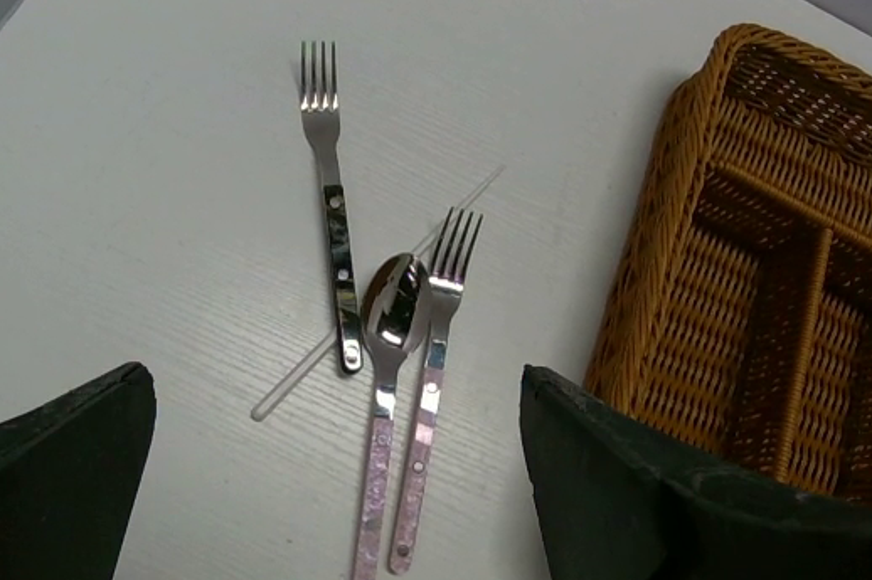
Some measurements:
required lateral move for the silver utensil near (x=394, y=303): right
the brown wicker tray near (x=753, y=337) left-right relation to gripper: right
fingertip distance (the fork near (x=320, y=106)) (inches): 12
